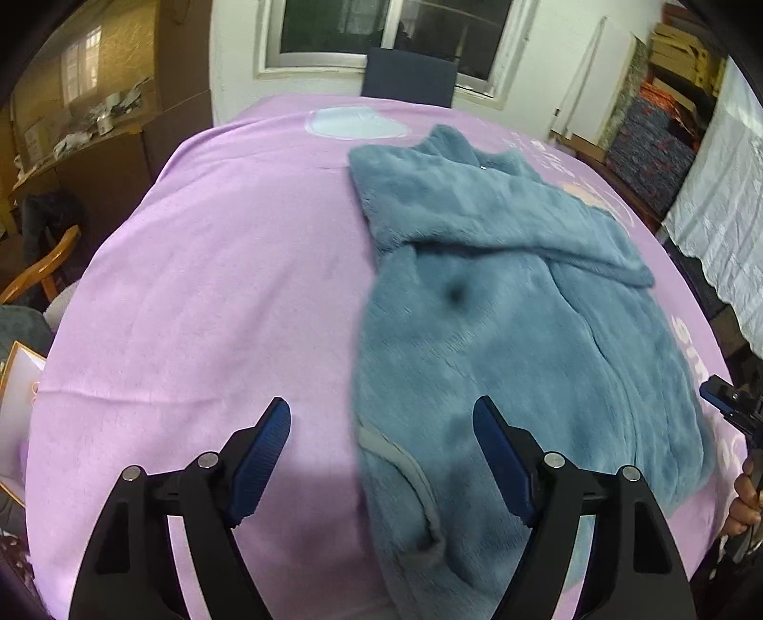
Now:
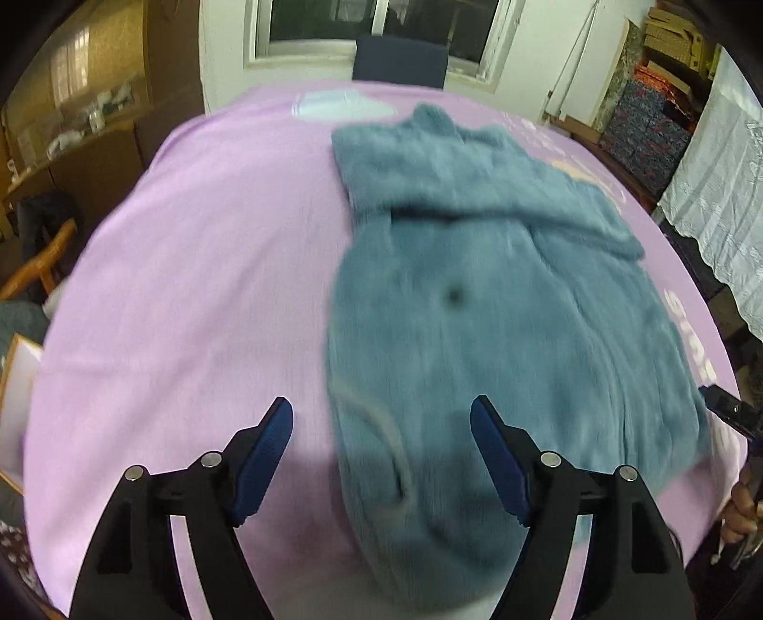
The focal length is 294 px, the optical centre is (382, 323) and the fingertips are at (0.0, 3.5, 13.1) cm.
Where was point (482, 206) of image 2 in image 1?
[505, 239]
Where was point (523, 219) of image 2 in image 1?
[543, 252]
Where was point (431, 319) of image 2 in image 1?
[456, 358]
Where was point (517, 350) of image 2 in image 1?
[539, 387]
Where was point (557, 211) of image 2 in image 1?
[575, 244]
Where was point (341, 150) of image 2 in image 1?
[360, 174]
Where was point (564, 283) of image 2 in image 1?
[582, 318]
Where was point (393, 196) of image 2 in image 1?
[417, 226]
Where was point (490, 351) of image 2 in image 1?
[513, 389]
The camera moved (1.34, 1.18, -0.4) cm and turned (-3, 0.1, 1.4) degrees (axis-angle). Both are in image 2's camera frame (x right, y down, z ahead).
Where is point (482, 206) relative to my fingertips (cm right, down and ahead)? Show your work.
Same point in image 1: (505, 239)
Lens distortion: too large to triangulate
Depth ~ 19.1 cm
Right of the camera ~ 7.2 cm
Down from the camera ~ -8.4 cm
Offset = (right, down, depth) - fingertips = (7.2, -8.4, 19.1) - (0.0, 3.5, 13.1) = (7.2, -11.9, 6.0) cm
Between the fingers? no
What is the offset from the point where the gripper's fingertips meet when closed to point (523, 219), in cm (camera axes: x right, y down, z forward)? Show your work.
Same point in image 1: (543, 252)
Lens distortion: too large to triangulate
Depth ~ 21.0 cm
Right of the camera ~ 11.6 cm
Down from the camera ~ -8.5 cm
Offset = (right, down, depth) - fingertips = (11.6, -8.5, 21.0) - (0.0, 3.5, 13.1) = (11.6, -12.0, 7.9) cm
Between the fingers? no
